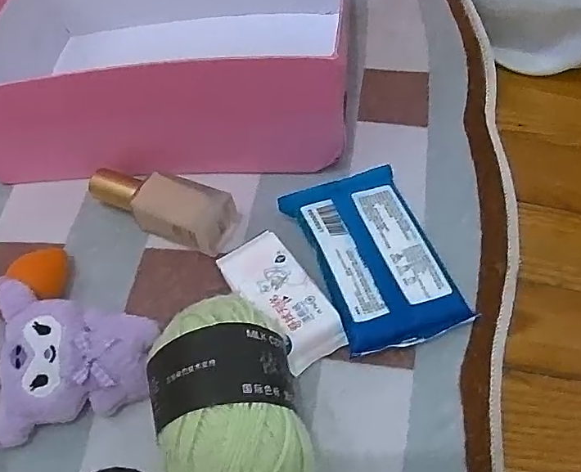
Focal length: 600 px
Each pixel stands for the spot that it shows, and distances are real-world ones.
The direct distance between the spot at pixel (2, 95) and the spot at pixel (384, 81) works out to 0.30 m.
The spot at pixel (282, 33) and the spot at pixel (350, 180) are 0.21 m apart.
The camera sees the spot at pixel (396, 41) at a depth of 0.54 m.
In camera coordinates, the spot at pixel (358, 171) has a depth of 0.45 m.
Taking depth into account, the spot at pixel (545, 367) and the spot at pixel (358, 171) are 0.19 m apart.
The depth of the spot at pixel (384, 81) is 0.51 m.
Looking through the camera, the spot at pixel (282, 33) is about 0.55 m away.
